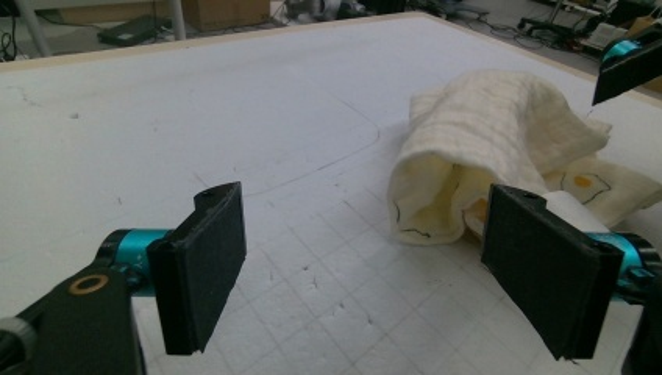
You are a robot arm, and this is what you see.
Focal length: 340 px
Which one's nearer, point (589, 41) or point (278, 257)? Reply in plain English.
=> The nearer one is point (278, 257).
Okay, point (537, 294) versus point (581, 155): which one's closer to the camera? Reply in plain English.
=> Point (537, 294) is closer.
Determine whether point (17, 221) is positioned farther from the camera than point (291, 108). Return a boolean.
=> False
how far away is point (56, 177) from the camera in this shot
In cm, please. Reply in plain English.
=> About 19.3cm.
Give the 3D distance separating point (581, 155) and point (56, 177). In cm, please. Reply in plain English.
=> About 30.8cm, straight-line.
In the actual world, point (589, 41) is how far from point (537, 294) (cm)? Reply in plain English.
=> roughly 356.7cm
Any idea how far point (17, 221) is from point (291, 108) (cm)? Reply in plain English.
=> approx 18.6cm
